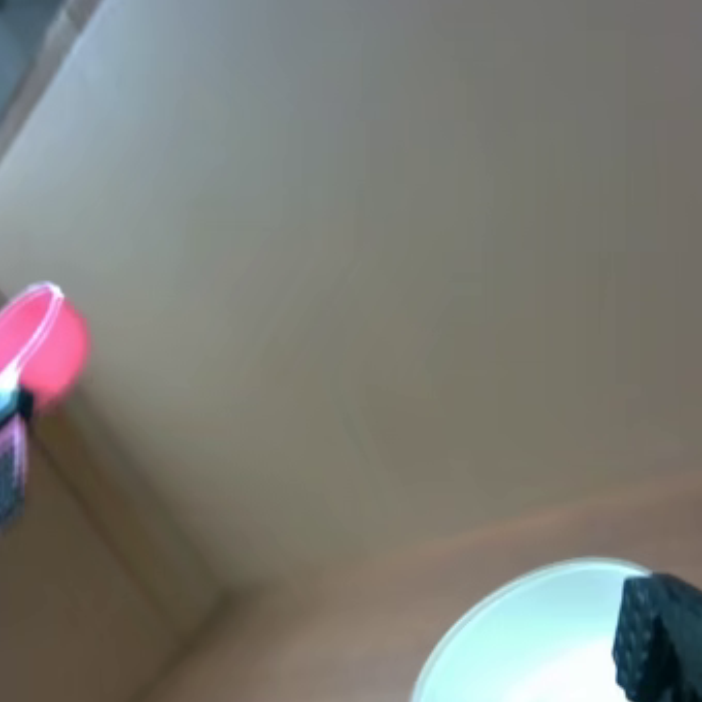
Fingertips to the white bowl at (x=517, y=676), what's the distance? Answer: 0.409 m
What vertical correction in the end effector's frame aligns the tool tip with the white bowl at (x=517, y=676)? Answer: 0.302 m down
